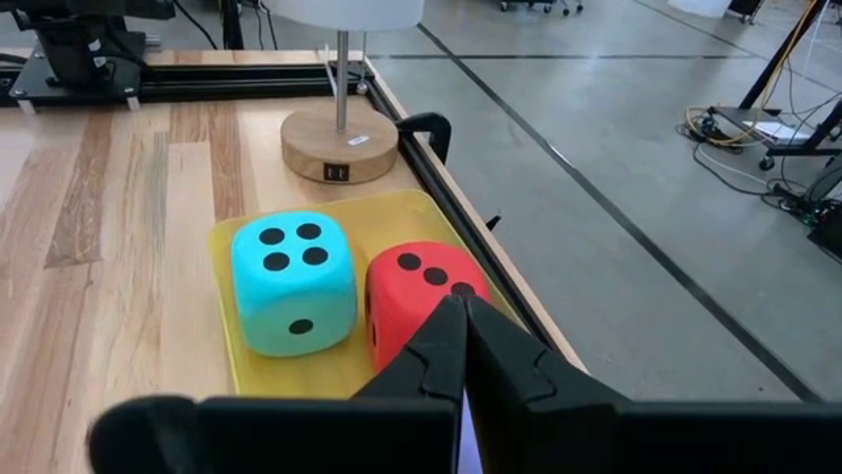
Prompt: is the cyan die @ column 291, row 249 thinner than 6.3 inches across
A. Yes
B. No
Response: A

